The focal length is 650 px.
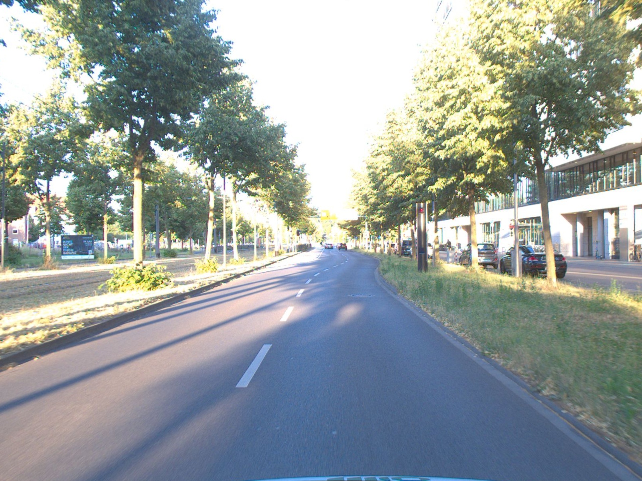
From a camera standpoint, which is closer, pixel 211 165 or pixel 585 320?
pixel 585 320

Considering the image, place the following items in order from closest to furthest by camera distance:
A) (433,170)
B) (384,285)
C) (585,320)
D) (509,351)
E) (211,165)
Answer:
(509,351)
(585,320)
(384,285)
(433,170)
(211,165)

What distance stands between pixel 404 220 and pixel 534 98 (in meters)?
33.4

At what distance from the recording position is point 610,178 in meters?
44.6

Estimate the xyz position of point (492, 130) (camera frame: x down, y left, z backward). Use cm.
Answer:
(-278, -456, -1703)

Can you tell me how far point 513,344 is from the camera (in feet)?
29.6

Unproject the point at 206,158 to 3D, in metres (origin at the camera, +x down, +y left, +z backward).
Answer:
(-3.27, 4.76, -27.25)

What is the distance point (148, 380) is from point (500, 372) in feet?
13.8

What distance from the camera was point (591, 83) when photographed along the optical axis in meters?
17.1

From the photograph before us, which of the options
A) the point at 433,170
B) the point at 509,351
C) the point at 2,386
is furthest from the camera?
the point at 433,170

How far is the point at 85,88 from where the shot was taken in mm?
16788

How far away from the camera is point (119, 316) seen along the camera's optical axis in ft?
42.2

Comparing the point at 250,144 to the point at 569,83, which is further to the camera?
the point at 250,144

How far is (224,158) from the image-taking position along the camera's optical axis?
91.1 ft

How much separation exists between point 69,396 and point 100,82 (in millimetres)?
11728

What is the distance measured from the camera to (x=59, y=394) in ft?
22.5

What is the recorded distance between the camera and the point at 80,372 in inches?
316

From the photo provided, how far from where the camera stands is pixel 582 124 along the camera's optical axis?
16951 mm

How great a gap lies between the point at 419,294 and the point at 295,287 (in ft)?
25.6

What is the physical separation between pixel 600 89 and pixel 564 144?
1.86 m

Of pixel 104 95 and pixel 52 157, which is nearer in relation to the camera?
pixel 104 95

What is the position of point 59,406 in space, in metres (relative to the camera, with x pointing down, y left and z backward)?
(1.53, 2.51, -6.35)

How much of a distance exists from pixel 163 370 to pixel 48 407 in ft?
6.25
